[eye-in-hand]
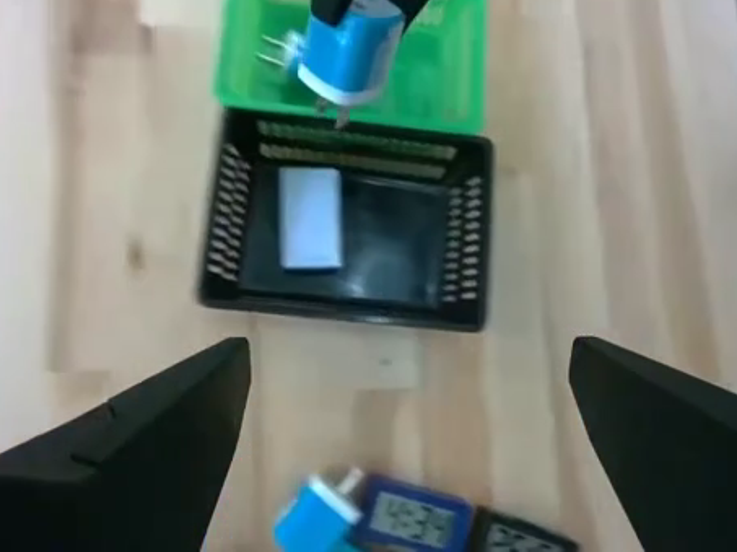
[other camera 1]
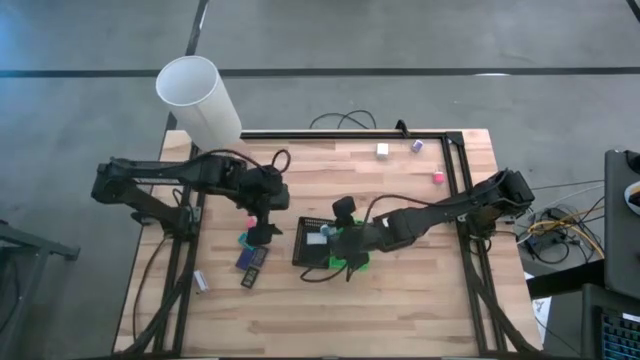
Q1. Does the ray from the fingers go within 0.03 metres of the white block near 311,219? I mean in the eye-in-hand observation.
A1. No

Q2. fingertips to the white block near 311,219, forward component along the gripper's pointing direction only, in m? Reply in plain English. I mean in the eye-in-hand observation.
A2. 0.214 metres or so.

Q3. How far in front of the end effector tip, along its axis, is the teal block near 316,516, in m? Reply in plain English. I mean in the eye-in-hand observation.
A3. About 0.121 metres along the axis.

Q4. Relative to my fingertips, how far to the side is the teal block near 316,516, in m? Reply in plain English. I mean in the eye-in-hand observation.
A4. Estimate: 0.038 metres to the left.

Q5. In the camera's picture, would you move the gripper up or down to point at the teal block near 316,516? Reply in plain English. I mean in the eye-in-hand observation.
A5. The answer is down.

